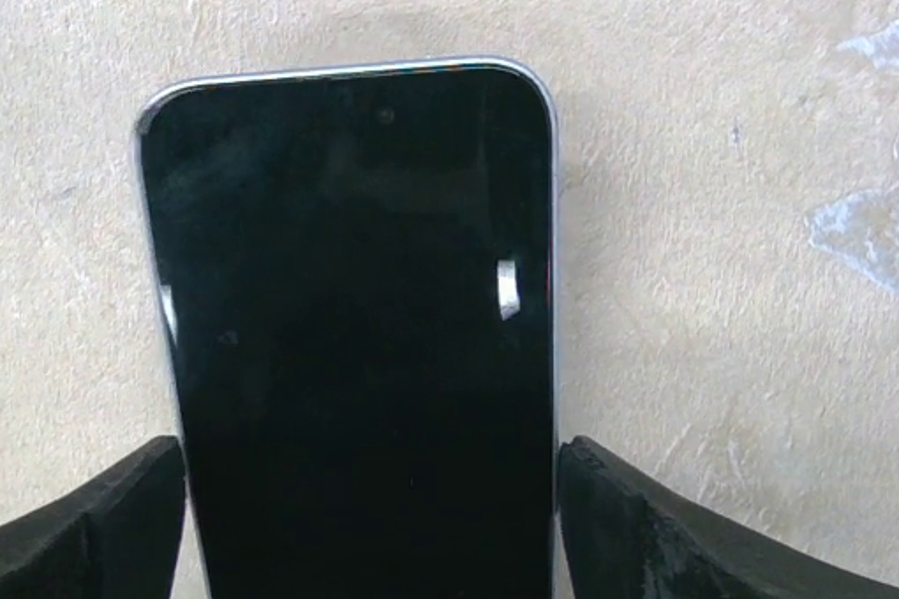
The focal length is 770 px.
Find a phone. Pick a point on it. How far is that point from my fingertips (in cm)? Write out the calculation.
Where the fingertips would meet: pixel (372, 454), depth: about 15.0 cm
Phone: pixel (348, 185), depth: about 14.2 cm
Ahead = object depth - fingertip depth = 14.2 - 15.0 = -0.8 cm
Right of the fingertips: about -0.4 cm
Down from the fingertips: about -5.0 cm
Distance = sqrt(ahead^2 + right^2 + down^2) = sqrt((-0.8)^2 + (-0.4)^2 + (-5.0)^2) = 5.1 cm
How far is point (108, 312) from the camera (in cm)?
17.4
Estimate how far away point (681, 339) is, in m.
0.169
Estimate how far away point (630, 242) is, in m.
0.166
